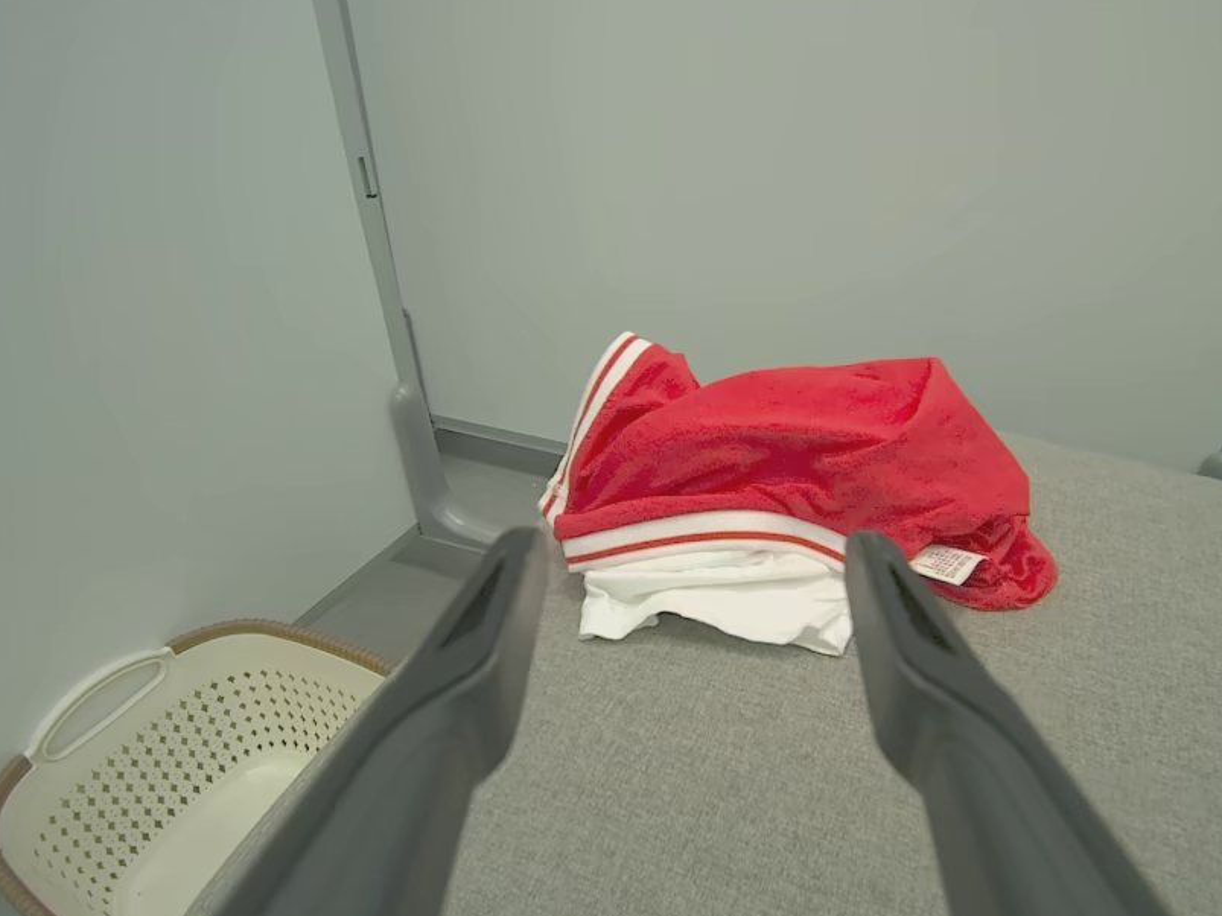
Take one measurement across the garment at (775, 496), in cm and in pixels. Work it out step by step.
Actual size ≈ 22.2 cm
Endpoints: (551, 480), (1026, 515)
Size in pixels = √((1026 - 551)² + (515 - 480)²) = 476 px
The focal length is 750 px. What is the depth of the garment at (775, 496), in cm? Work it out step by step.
Depth = focal length · actual size / size in pixels = 750 · 22.2 / 476 = 35.0 cm
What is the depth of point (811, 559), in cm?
34.7
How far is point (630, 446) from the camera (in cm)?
34.2
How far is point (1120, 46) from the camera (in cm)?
59.2
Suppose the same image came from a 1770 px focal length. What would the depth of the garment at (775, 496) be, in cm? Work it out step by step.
Depth = focal length · actual size / size in pixels = 1770 · 22.2 / 476 = 82.6 cm
